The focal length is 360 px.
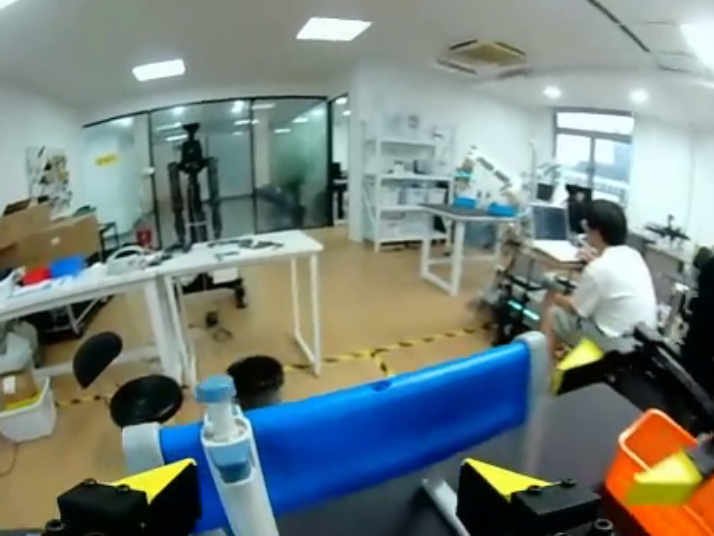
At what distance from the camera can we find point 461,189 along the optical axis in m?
2.94

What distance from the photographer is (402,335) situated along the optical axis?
2.45 metres

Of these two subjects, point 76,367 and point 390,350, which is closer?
point 76,367

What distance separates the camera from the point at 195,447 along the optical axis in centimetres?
15.8

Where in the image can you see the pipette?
[246,503]

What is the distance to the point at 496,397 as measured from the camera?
0.23 meters

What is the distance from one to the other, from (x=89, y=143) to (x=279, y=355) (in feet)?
16.32

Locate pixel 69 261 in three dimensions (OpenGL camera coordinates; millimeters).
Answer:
(-1508, 116, -1453)

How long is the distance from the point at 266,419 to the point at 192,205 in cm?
294.0

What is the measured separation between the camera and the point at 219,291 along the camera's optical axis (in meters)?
3.27

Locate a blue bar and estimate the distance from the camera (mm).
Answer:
(362, 427), 192 mm

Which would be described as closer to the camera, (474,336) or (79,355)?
(79,355)

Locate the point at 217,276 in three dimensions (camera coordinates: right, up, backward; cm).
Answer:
(-120.1, -4.6, -293.5)

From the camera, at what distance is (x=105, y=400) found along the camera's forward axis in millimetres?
1585

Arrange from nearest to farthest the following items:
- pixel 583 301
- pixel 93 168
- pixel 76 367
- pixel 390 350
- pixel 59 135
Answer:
pixel 76 367, pixel 583 301, pixel 390 350, pixel 59 135, pixel 93 168

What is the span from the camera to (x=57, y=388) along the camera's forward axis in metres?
1.62

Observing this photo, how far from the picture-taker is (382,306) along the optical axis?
291.7 centimetres

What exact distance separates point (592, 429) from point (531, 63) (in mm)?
4349

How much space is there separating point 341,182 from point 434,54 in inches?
111.61
